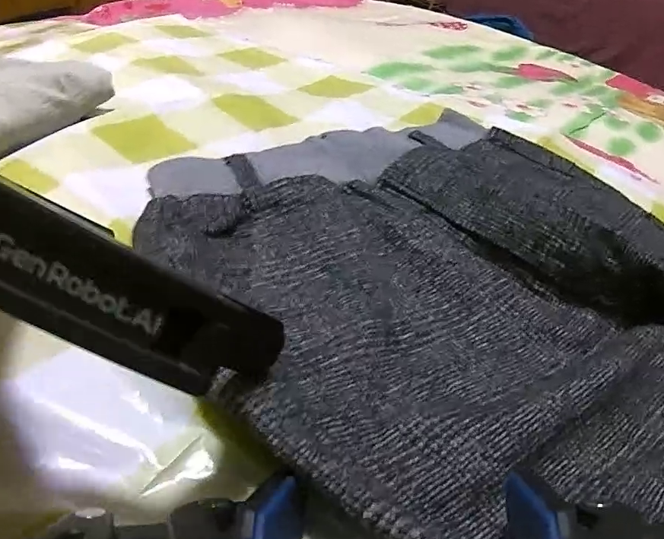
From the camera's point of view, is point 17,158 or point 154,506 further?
point 17,158

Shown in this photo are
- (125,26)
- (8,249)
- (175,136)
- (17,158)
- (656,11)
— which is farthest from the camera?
(656,11)

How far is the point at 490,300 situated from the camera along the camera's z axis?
9.81 inches

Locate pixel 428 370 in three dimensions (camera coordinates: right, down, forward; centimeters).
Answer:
(3.6, 3.8, 20.8)

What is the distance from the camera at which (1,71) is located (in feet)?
1.248

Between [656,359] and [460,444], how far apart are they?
0.109 m

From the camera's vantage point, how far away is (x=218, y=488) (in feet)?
0.506

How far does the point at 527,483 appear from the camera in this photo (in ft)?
0.348

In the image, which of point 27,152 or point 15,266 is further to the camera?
point 27,152

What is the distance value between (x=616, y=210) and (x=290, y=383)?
19.9 centimetres

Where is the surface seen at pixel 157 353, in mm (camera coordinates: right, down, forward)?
(-35, 16, 109)

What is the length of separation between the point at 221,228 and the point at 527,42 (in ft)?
3.185

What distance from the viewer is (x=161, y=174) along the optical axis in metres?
0.290

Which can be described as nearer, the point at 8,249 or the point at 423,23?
the point at 8,249

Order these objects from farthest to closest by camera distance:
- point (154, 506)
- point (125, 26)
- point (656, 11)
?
point (656, 11)
point (125, 26)
point (154, 506)

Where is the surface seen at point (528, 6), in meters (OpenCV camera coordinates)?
(0.676, -0.981, 1.815)

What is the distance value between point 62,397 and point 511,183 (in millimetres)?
249

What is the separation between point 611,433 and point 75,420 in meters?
0.188

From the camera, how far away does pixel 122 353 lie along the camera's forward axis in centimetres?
10.3

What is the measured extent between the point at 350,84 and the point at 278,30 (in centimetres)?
27.0

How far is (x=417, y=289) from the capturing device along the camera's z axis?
0.252 meters

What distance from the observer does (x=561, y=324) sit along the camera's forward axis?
24.1 cm

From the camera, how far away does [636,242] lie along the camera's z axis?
0.243m
